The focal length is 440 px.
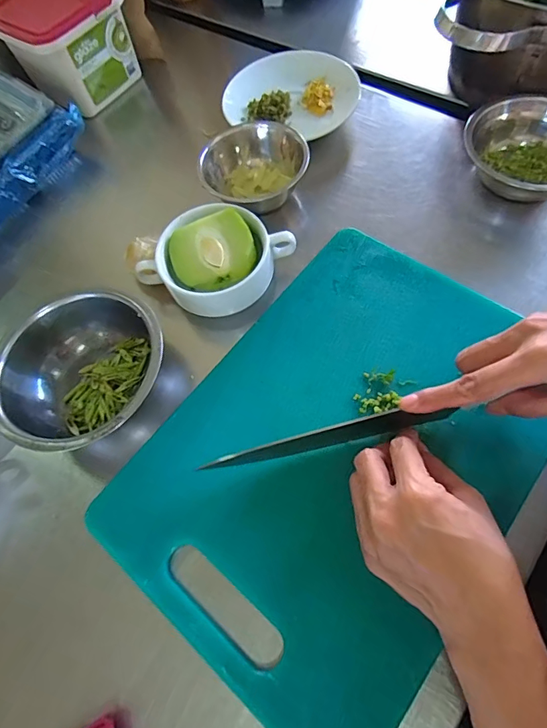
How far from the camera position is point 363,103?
507mm

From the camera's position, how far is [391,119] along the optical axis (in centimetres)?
48.7

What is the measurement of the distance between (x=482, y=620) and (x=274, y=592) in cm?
13.5

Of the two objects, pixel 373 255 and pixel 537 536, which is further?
pixel 373 255

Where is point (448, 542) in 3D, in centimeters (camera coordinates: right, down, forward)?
(9.8, 9.9, 24.9)

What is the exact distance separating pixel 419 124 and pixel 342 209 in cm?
15.0

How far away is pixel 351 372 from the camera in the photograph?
366 millimetres

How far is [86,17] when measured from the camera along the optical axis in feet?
1.557

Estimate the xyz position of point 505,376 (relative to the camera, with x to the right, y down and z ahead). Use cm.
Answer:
(14.4, 0.8, 27.0)

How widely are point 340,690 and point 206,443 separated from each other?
7.36 inches

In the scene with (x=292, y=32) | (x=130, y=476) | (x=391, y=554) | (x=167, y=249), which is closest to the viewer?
(x=391, y=554)

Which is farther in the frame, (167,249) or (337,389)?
(167,249)

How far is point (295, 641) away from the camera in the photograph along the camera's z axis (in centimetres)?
30.1

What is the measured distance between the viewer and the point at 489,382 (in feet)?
0.901

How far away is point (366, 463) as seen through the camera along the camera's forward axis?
0.294 metres

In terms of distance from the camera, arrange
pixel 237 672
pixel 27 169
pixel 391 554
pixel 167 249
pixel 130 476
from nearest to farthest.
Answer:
pixel 391 554
pixel 237 672
pixel 130 476
pixel 167 249
pixel 27 169

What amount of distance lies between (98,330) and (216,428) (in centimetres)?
14.1

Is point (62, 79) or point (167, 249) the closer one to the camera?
point (167, 249)

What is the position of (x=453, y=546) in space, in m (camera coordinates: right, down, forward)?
(0.100, 0.101, 0.248)

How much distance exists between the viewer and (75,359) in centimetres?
39.5

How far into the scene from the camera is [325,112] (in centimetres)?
48.7

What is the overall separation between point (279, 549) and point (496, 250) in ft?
1.096

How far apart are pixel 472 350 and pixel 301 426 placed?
0.143 metres
